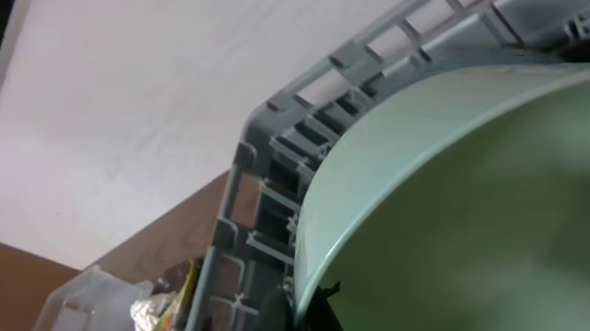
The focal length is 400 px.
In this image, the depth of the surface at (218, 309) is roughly 13.4 inches.
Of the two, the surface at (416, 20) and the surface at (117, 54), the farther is the surface at (117, 54).
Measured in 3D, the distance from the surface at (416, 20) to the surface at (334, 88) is 3.9 inches.
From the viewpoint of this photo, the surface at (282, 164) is 17.8 inches away.
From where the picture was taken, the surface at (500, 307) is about 5.7 inches away.
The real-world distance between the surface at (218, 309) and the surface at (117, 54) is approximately 14.3 inches.
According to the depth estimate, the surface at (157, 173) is 28.2 inches from the camera.
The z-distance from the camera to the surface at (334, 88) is 15.3 inches.
